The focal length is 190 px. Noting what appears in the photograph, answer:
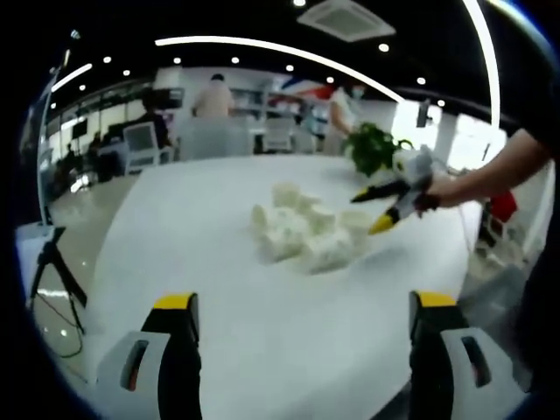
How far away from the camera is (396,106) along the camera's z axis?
4.336 m

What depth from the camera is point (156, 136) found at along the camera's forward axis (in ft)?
4.553

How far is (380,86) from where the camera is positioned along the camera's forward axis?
3.812 metres

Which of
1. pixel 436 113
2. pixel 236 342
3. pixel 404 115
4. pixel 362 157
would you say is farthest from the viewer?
pixel 404 115

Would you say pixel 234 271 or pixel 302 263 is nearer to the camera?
pixel 234 271

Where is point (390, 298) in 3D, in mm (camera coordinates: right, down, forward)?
(168, 154, 289)

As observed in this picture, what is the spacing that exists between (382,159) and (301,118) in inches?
183.59

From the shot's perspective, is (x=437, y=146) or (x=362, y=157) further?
(x=437, y=146)

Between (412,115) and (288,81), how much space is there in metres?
3.683

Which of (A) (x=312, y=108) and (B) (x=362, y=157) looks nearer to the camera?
(B) (x=362, y=157)

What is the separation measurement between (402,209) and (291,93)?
5.430m

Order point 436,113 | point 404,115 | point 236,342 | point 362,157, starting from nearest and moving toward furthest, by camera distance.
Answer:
point 236,342 → point 362,157 → point 436,113 → point 404,115

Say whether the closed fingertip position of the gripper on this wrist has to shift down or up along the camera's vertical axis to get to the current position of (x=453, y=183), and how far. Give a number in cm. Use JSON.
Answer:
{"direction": "up", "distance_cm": 11.6}

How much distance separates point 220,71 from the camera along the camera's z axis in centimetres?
335.9

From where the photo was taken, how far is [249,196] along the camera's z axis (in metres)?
0.590

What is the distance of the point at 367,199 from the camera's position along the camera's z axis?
39.6 cm

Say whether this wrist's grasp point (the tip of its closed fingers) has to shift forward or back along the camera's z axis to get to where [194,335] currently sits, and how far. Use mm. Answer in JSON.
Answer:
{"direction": "back", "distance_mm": 54}

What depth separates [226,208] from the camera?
498 millimetres

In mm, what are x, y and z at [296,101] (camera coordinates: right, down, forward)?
(-103, -3251, 4601)

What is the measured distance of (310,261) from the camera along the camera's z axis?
1.056ft

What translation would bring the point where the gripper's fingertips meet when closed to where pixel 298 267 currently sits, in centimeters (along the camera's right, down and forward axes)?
(0.1, 4.8, 22.0)

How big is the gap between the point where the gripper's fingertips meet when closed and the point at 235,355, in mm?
161

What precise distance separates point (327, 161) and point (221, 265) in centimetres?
110.7

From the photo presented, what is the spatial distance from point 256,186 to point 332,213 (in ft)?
1.254

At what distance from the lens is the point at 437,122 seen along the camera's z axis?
11.895ft

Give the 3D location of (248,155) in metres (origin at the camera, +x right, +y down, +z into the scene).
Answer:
(-0.323, -0.380, 1.110)

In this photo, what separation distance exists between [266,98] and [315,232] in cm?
511.3
